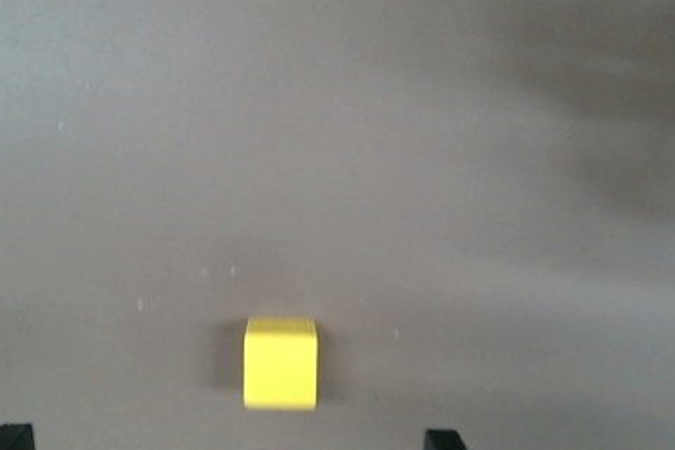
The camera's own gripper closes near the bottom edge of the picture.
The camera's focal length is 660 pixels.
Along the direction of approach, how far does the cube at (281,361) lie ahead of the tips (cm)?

28.0 cm more.

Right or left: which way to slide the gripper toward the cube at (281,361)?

From what I can see, right.

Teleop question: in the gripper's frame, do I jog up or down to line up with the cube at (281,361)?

Go down.

